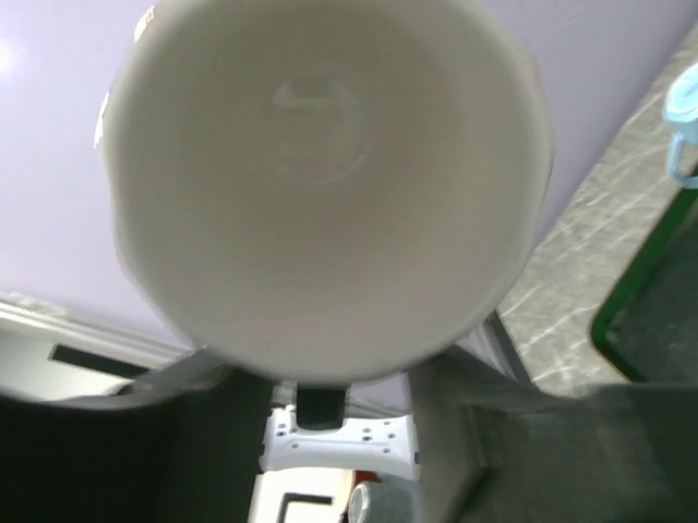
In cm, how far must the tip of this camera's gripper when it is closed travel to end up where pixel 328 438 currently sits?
41.2

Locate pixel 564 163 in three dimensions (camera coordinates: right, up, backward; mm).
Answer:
(315, 145, -647)

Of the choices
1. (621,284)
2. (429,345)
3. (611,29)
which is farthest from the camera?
(611,29)

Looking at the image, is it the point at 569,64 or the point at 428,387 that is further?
the point at 569,64

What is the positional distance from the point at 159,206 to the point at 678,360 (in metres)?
0.482

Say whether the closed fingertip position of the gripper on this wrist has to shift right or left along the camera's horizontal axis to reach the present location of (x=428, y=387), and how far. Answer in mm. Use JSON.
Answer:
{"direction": "right", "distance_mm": 21}

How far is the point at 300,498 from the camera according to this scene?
1.441 meters

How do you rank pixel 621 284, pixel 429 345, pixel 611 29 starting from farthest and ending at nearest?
pixel 611 29, pixel 621 284, pixel 429 345

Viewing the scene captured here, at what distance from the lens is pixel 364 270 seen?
9.2 centimetres

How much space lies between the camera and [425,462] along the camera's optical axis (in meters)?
0.097

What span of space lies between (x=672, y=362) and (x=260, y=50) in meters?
0.481

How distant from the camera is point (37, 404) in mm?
41

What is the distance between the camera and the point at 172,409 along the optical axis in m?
0.063

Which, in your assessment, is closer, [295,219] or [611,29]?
[295,219]

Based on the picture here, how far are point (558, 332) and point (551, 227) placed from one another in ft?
0.585

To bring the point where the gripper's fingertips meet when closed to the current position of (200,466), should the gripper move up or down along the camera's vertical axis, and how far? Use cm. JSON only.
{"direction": "down", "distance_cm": 1.7}

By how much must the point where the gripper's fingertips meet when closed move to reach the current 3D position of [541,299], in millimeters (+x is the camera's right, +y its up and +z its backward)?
(277, -41, -480)

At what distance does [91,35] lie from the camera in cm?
56.1

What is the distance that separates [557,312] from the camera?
0.587m

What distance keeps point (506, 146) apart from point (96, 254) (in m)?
0.791

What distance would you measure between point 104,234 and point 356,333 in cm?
74.2

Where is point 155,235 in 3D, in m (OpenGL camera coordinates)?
(-0.040, 0.005, -0.086)

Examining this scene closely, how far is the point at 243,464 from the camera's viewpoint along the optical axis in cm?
9.9

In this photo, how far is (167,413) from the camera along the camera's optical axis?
61mm

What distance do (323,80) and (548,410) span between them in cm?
7.5

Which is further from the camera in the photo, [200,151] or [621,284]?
[621,284]

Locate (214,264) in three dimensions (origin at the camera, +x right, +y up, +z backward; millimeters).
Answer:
(-30, -1, -91)
